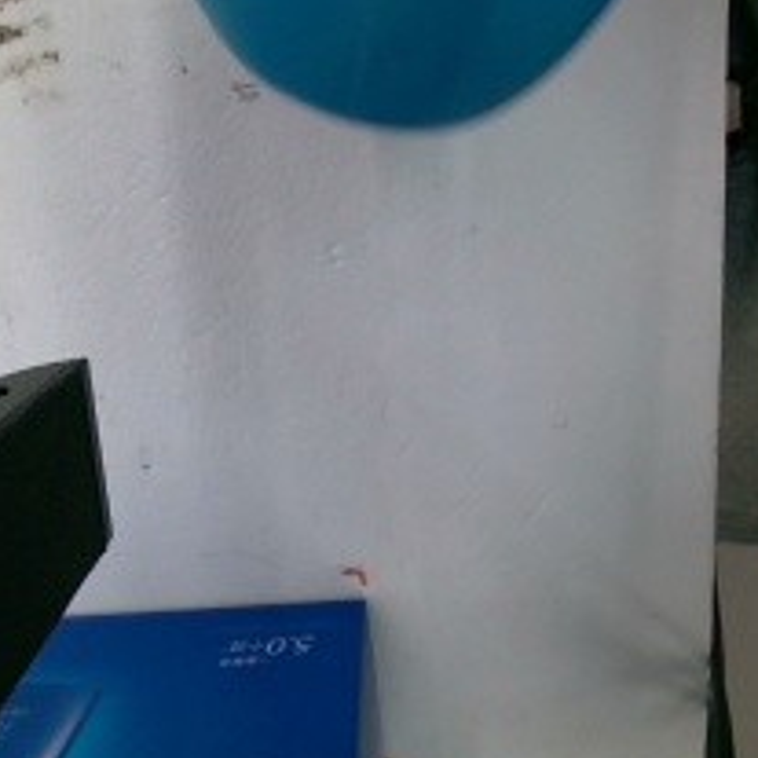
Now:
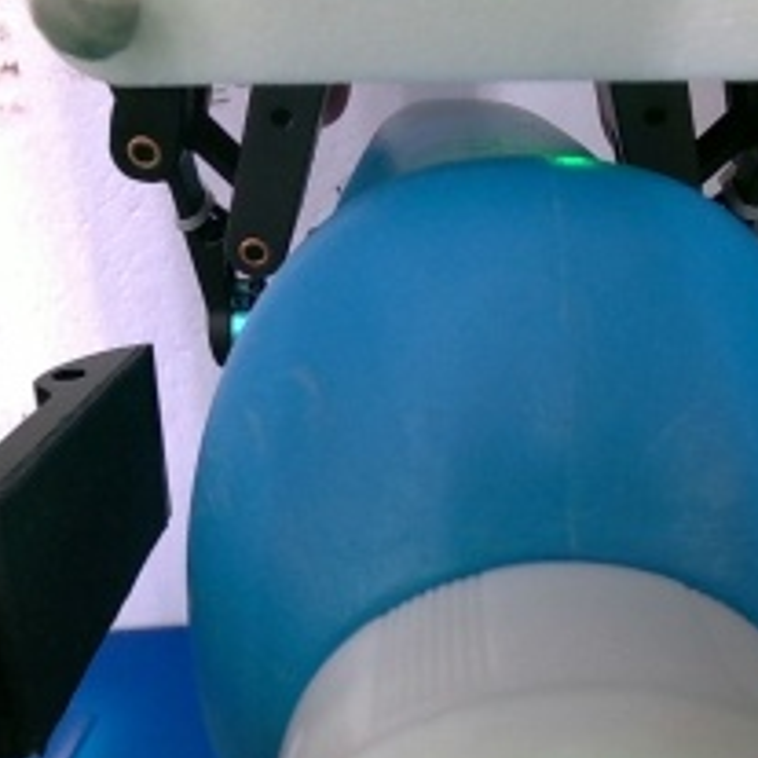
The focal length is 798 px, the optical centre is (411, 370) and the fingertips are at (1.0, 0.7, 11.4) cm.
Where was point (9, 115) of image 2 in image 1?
[46, 101]
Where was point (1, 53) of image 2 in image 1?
[43, 41]
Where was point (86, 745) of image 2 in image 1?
[90, 718]
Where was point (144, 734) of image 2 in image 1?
[152, 710]
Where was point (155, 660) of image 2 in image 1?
[167, 644]
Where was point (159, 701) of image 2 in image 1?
[166, 680]
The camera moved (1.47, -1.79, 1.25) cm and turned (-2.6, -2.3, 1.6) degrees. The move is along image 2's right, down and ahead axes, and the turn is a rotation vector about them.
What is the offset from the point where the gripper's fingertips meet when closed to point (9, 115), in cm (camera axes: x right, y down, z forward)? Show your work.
In image 1: (46, 101)
Lens distortion: small
Corrected for the turn = (46, 101) rotated by (2.6, 2.3, -1.6) degrees = (71, 75)
Disparity in x = 71 - 9 = 62 px
Pixels from centre = 71 - 411 = -340 px
Depth = (focal length × move right - pixels from centre × move ahead) / disparity = (798 × 1.47 - (-340) × 1.25) / 62 = (1173.06 - (-425)) / 62 = 1598.06 / 62 = 25.8 cm
Right of the camera = (x - centre x) × depth / focal length = (9 - 411) × 25.8 / 798 = -13.0 cm
Down from the camera = (y - centre y) × depth / focal length = (115 - 370) × 25.8 / 798 = -8.2 cm
Offset = (right, down, depth) - fingertips = (-13.0, -8.2, 25.8) - (1.0, 0.7, 11.4) = (-14.0, -8.9, 14.4) cm
Would the fingertips close on that exact spot? no
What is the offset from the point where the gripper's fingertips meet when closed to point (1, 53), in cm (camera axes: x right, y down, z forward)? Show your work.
In image 1: (43, 41)
Lens distortion: small
Corrected for the turn = (43, 41) rotated by (2.6, 2.3, -1.6) degrees = (65, 14)
Disparity in x = 65 - 1 = 64 px
Pixels from centre = 65 - 411 = -346 px
Depth = (focal length × move right - pixels from centre × move ahead) / disparity = (798 × 1.47 - (-346) × 1.25) / 64 = (1173.06 - (-432.5)) / 64 = 1605.56 / 64 = 25.1 cm
Right of the camera ≈ -13.1 cm
Down from the camera ≈ -10.0 cm
Offset = (right, down, depth) - fingertips = (-13.1, -10.0, 25.1) - (1.0, 0.7, 11.4) = (-14.1, -10.7, 13.7) cm
Would the fingertips close on that exact spot? no
